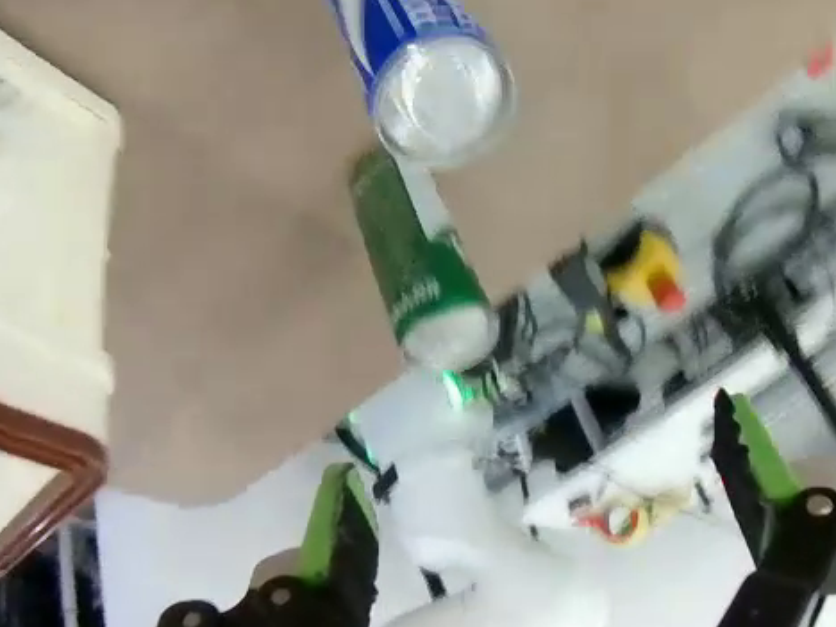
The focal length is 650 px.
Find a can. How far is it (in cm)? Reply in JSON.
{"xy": [434, 75], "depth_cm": 20.4}
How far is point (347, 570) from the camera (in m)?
0.102
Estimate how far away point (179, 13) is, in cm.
27.8
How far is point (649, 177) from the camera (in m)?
0.498
